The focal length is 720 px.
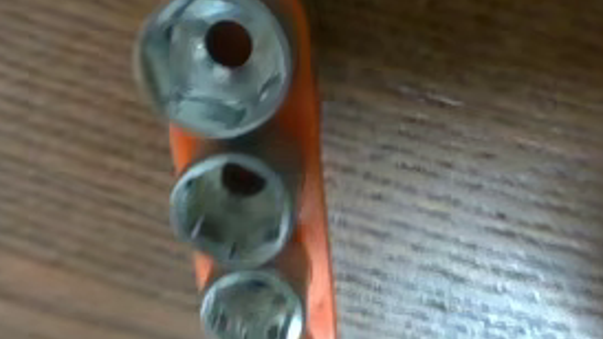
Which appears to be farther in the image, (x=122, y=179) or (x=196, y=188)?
(x=122, y=179)

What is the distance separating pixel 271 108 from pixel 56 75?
3.8 cm

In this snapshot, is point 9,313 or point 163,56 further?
point 9,313

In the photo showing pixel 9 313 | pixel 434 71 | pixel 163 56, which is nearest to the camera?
pixel 163 56

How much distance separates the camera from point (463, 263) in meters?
0.10

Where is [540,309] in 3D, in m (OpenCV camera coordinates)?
(0.035, 0.020, 0.105)

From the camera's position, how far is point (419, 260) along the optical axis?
0.340 ft

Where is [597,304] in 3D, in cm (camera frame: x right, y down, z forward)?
(4.3, 2.0, 10.4)

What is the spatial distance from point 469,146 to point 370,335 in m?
0.03

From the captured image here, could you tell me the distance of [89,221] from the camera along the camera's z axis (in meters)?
0.10

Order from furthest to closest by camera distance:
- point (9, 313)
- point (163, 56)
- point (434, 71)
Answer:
1. point (9, 313)
2. point (434, 71)
3. point (163, 56)

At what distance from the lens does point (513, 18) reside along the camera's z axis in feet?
0.29

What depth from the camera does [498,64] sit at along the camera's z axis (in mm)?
91

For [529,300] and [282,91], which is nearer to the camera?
[282,91]

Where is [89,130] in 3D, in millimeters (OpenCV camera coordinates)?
(-30, -5, 100)

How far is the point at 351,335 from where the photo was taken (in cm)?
10.9

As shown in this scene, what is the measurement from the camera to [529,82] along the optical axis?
0.09 meters

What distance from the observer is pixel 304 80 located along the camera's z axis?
8.1cm

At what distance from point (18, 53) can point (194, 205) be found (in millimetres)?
37

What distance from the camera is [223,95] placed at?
0.240 feet

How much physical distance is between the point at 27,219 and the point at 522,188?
0.07 metres

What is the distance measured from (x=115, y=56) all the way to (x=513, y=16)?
5.2 centimetres
